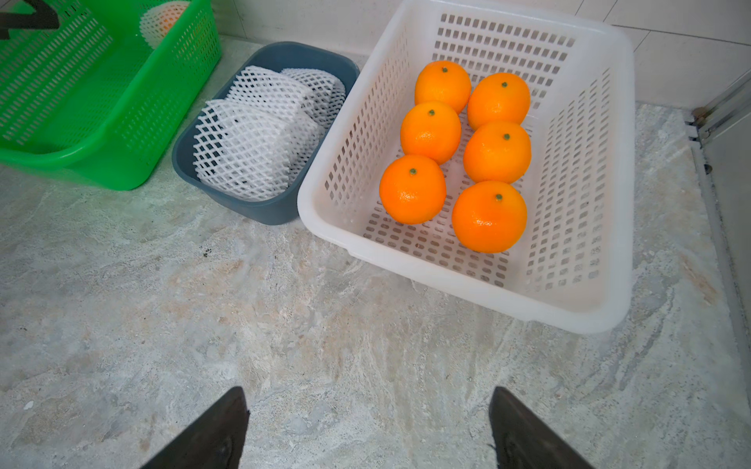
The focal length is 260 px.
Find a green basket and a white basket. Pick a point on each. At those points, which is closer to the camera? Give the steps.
Green basket: at (97, 96), depth: about 45.5 cm
White basket: at (559, 280), depth: about 24.5 cm
Comparison: 24.5 < 45.5
Closer: white basket
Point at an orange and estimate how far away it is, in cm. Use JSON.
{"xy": [489, 217], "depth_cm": 27.0}
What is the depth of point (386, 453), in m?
0.25
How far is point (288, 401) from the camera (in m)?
0.27
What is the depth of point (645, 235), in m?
0.32
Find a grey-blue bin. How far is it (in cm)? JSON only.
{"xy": [280, 56], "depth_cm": 38.3}
